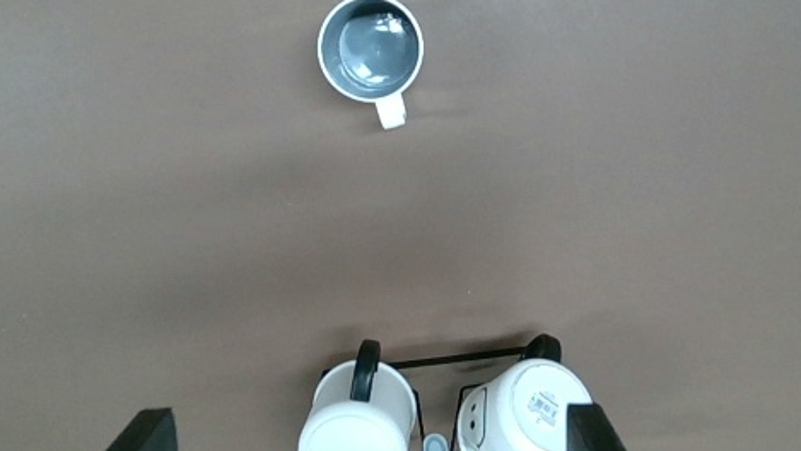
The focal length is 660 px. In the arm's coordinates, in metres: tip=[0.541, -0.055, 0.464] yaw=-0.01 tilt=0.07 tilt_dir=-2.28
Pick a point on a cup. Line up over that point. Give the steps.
Cup: pixel (352, 446)
Going straight down, the gripper lands at: (422, 155)
Offset right in the image ~ -0.051 m
Offset up in the image ~ -0.203 m
Image right, in the arm's axes = (cos(yaw), sin(yaw)) = (cos(-0.01), sin(-0.01)) = (1.000, -0.010)
Image up, in the arm's axes = (-sin(yaw), cos(yaw)) = (0.010, 1.000)
Move = offset right * image right + offset up * image up = -0.051 * (1.000, -0.010) + (-0.203) * (0.010, 1.000) = (-0.053, -0.202) m
Target = tip + move = (0.541, -0.055) + (-0.053, -0.202) = (0.488, -0.257) m
Distance to move = sqrt((-0.053)**2 + (-0.202)**2) = 0.209 m
Lined up before moving (within 0.02 m)? 0.209 >= 0.02, so no
